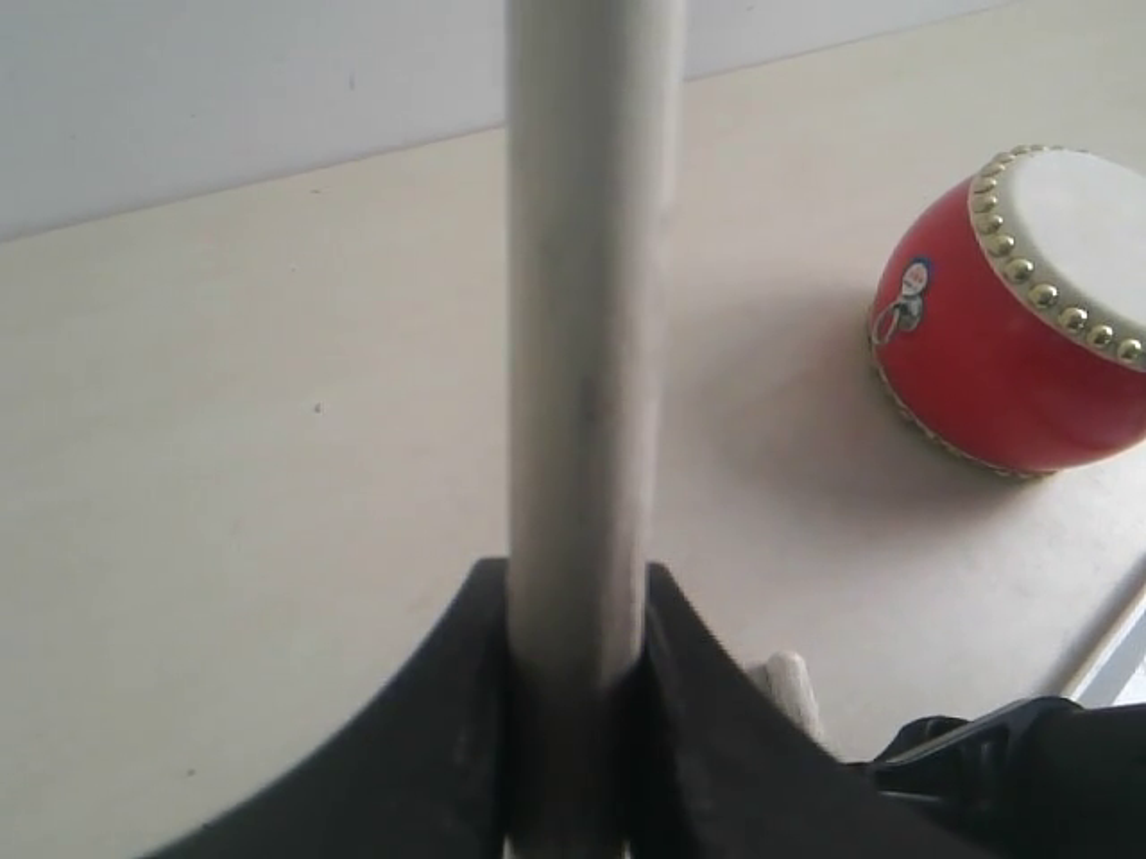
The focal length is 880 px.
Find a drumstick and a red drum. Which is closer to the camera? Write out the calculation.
Drumstick: pixel (595, 63), depth ≈ 6.4 cm
Red drum: pixel (1009, 321), depth ≈ 35.0 cm
Compare the depths: 6.4 < 35.0
Answer: drumstick
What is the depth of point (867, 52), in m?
0.597
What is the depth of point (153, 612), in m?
0.298
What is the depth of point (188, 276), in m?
0.376
